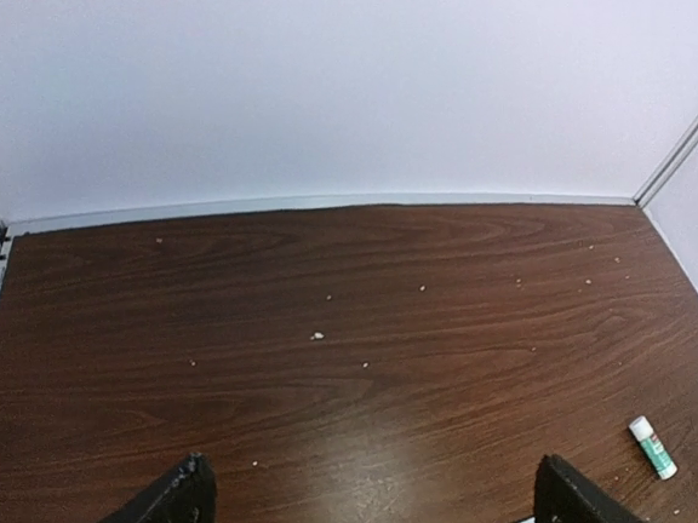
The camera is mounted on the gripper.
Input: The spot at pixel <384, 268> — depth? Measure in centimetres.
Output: 47.7 cm
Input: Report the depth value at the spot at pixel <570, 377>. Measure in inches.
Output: 16.9 in
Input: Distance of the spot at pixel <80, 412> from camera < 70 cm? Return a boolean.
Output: True
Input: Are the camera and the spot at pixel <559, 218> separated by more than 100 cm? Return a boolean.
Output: False
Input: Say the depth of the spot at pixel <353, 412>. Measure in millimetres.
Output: 363 mm
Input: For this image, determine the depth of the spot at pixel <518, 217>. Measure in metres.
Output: 0.591 m
